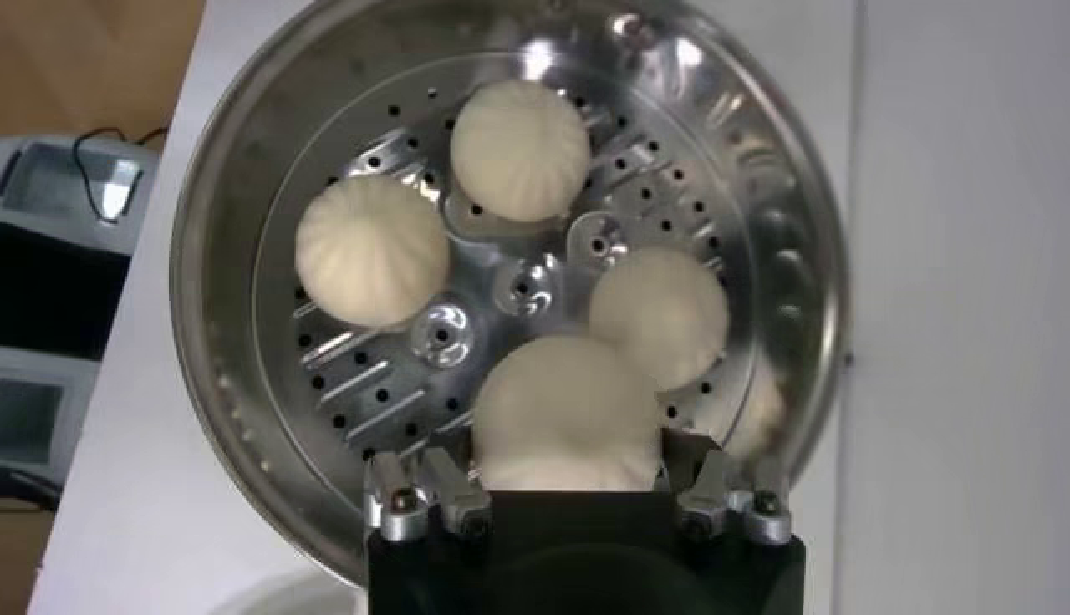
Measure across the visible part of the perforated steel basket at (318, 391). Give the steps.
Real size ≈ 29.4 cm
Edge pixels: (176, 333), (821, 172)
Apparent size = √((821 − 176)² + (333 − 172)²) = 665 px
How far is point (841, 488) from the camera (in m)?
0.47
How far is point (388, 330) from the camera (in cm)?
29.3
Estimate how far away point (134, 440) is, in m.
0.40
